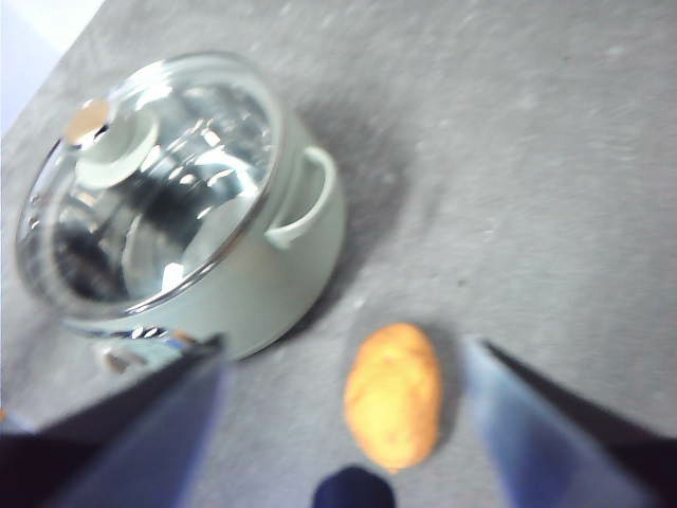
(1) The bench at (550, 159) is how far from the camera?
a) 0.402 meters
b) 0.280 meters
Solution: a)
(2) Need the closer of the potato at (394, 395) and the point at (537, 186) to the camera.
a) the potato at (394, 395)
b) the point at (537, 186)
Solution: a)
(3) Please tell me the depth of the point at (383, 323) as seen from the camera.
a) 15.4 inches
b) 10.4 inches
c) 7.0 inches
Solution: a)
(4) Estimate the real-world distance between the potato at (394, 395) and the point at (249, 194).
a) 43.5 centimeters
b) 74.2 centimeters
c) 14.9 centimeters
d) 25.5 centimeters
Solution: d)
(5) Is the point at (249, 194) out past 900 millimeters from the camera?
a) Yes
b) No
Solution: b)
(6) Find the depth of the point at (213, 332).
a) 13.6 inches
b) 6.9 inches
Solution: a)
